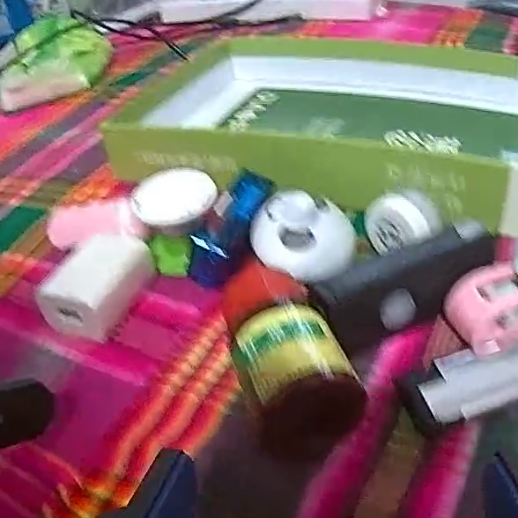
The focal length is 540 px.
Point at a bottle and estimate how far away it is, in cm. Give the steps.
Position in the image: (296, 376)
Opposite edges: (241, 384), (332, 333)
Size in the image = sqrt((332 - 241)**2 + (384 - 333)**2) = 104 px
True size ~ 2.8 cm
Distance from the camera = focal length * true size / size in the image = 540 * 2.8 / 104 = 14.5 cm
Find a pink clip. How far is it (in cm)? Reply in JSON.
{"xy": [492, 308], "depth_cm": 16.6}
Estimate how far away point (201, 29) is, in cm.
50.4
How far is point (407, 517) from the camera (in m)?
0.14
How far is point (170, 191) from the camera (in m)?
0.20
